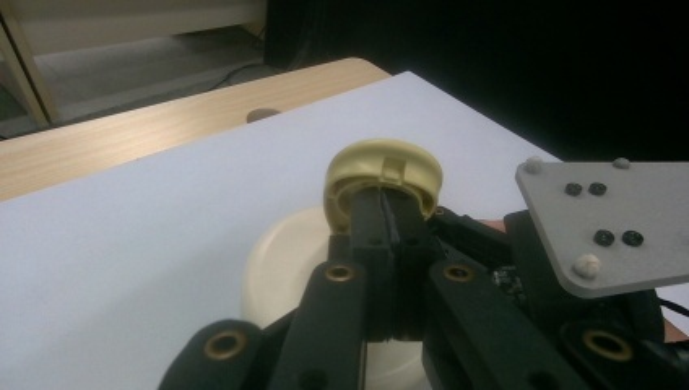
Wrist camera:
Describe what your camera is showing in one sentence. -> My black gripper is at a round, pale yellow, cap-like object above a round off-white item on a white surface, with a light wood tabletop edge and a dark area behind.
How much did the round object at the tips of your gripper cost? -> I can't tell what it cost from a photo.
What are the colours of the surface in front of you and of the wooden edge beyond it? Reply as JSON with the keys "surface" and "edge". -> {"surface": "white", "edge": "light brown"}
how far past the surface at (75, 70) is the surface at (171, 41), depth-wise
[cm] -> Just about 33.5 cm.
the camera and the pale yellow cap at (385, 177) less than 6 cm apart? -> Nope
